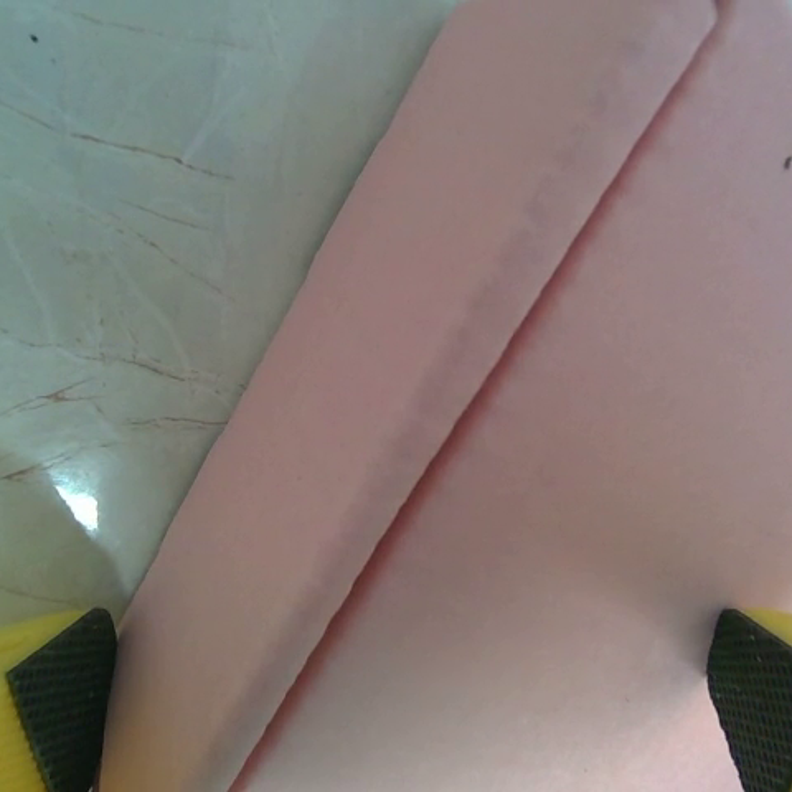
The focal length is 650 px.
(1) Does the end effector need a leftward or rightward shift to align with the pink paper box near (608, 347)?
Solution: Right.
